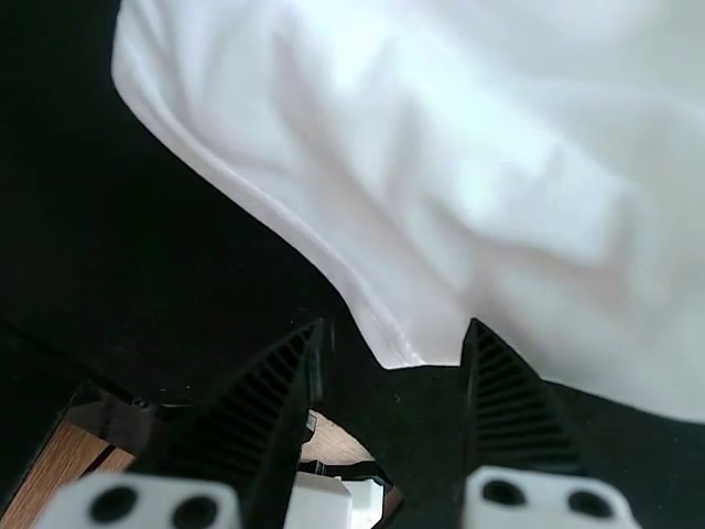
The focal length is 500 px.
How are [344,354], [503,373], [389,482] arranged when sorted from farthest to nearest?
[389,482], [344,354], [503,373]

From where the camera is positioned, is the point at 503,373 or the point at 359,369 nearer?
the point at 503,373

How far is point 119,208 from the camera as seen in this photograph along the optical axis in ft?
0.533

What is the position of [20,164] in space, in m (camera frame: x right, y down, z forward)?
(-0.102, -0.029, 0.156)

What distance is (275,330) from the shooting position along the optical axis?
18.6 cm

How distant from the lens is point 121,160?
0.152 meters

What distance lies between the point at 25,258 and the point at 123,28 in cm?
9.5

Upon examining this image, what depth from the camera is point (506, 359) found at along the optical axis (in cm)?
11.1

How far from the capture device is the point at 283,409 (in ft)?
0.331

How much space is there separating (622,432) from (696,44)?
0.480 ft

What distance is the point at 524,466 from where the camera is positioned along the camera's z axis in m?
0.083

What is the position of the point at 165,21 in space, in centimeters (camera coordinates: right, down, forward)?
(-4.6, -5.9, 12.7)

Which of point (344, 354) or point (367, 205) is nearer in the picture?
point (367, 205)

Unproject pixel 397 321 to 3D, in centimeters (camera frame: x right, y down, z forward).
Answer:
(1.6, 2.1, 16.4)

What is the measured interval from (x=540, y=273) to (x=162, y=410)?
16.9 cm

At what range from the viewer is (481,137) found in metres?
0.133

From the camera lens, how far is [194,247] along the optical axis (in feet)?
0.553

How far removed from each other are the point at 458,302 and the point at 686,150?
0.073 m

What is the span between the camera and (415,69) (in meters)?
0.129

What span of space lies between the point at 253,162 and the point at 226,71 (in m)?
0.025

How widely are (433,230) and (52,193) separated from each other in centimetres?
12.1

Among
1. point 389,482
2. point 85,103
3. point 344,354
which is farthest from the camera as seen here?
point 389,482
